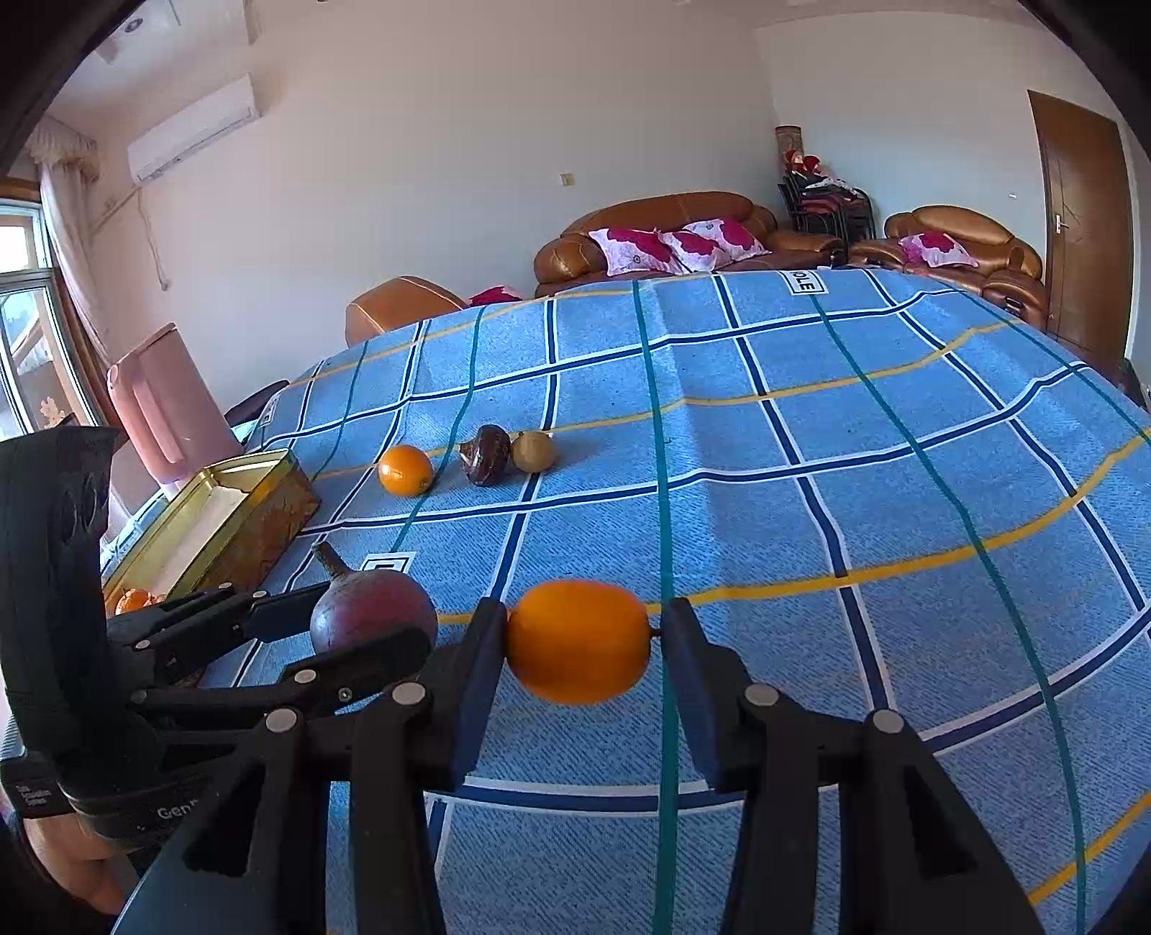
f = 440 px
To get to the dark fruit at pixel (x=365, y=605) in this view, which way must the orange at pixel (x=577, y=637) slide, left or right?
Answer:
left
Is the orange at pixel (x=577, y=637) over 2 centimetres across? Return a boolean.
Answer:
true
